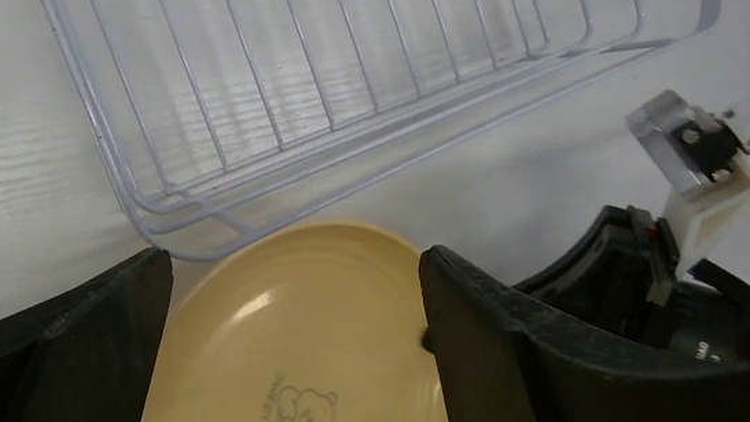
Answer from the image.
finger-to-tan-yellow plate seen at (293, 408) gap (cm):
16
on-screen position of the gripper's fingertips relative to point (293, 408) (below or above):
above
